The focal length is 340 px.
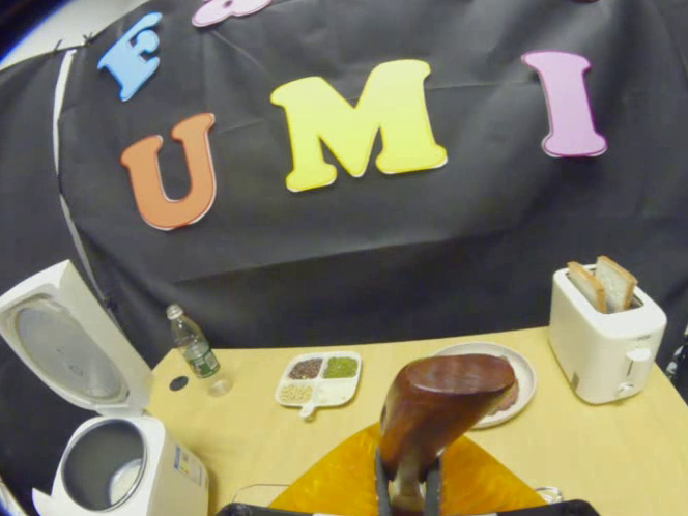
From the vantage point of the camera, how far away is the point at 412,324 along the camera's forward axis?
805 millimetres

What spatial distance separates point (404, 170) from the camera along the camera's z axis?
0.712 metres

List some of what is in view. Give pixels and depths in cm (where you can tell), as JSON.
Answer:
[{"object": "wooden spoon", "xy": [437, 402], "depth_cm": 6.8}, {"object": "rice cooker", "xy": [132, 485]}]

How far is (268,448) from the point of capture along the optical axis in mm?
455

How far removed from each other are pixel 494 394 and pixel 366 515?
53 millimetres

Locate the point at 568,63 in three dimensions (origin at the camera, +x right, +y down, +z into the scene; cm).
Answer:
(48.5, -55.3, 52.0)

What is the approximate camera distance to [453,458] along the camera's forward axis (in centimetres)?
9.4

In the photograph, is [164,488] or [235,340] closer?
[164,488]

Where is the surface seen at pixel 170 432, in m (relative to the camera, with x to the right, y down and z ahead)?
(-0.251, 0.253, 0.350)

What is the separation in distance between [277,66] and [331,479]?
0.866 metres

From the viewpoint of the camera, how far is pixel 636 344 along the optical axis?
29.5 cm

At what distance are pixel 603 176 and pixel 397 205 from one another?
50.6cm

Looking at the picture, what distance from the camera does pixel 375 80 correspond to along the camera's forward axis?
658 millimetres

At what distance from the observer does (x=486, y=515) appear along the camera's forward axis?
0.052 metres

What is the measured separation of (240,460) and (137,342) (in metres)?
0.716

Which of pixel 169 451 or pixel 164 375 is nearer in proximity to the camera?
pixel 169 451

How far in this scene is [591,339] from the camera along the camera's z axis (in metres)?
0.348

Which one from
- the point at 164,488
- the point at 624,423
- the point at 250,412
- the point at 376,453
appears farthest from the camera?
the point at 250,412
